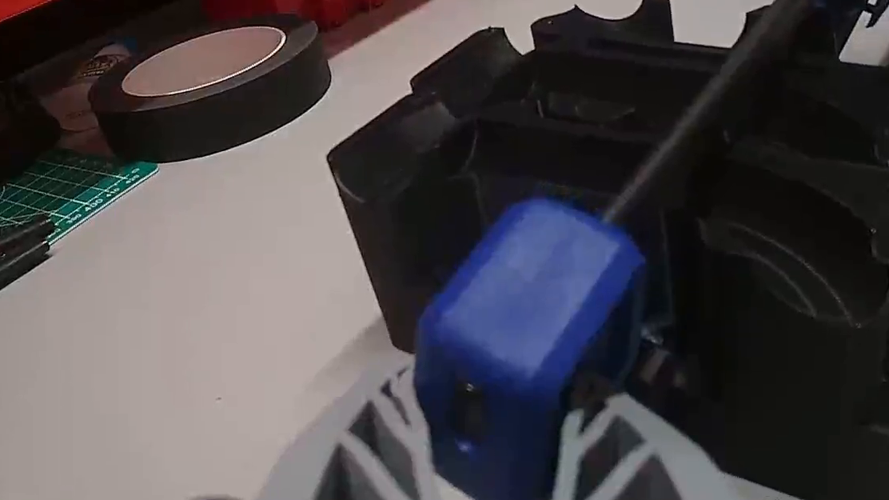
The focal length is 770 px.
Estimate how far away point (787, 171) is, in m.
0.14
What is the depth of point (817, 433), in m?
0.14
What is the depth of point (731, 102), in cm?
14.0
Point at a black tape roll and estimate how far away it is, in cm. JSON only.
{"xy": [205, 92], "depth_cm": 32.4}
